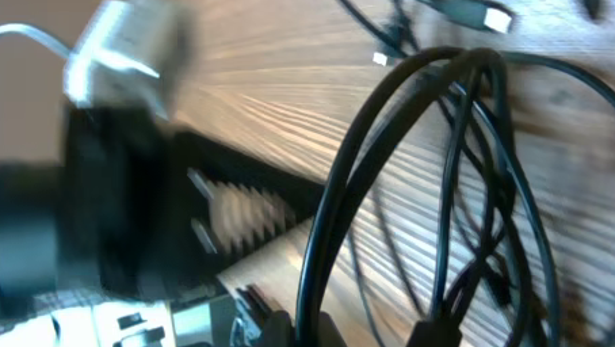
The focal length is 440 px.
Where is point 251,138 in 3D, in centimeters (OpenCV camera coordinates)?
(-5.7, -3.5, 44.3)

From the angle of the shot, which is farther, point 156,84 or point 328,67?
point 328,67

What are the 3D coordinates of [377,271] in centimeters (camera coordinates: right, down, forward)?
(4.6, 6.5, 29.1)

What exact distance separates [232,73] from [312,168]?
6.94 inches

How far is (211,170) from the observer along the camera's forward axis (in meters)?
0.169

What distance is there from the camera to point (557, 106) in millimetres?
166

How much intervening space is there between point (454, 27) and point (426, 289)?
0.465ft

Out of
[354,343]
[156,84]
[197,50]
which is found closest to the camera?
[156,84]

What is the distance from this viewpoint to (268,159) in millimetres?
414

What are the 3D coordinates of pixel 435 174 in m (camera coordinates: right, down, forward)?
(0.066, 0.000, 0.228)

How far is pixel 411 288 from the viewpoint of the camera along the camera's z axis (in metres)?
0.263

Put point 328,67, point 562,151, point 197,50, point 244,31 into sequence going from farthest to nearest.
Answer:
point 197,50 > point 244,31 > point 328,67 > point 562,151

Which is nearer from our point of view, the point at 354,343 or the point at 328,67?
the point at 328,67

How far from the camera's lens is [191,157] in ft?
0.547

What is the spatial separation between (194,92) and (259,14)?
0.830ft

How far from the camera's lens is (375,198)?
0.277 meters

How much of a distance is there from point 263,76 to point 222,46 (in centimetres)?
10.7

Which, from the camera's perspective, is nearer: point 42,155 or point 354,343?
point 354,343

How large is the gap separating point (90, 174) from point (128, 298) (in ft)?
0.146

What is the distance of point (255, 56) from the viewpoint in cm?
40.1

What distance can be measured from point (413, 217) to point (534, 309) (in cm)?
8.0

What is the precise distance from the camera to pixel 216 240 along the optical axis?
0.162 meters

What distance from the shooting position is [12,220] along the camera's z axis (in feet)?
0.470
